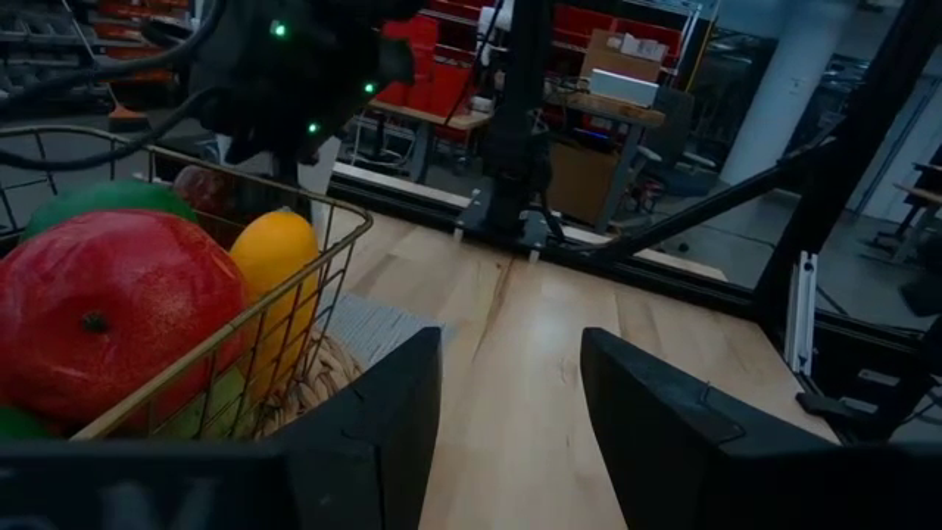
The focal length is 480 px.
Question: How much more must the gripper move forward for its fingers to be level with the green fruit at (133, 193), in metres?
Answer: 0.123 metres

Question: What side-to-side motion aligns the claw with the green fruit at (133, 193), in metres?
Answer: left by 0.170 metres

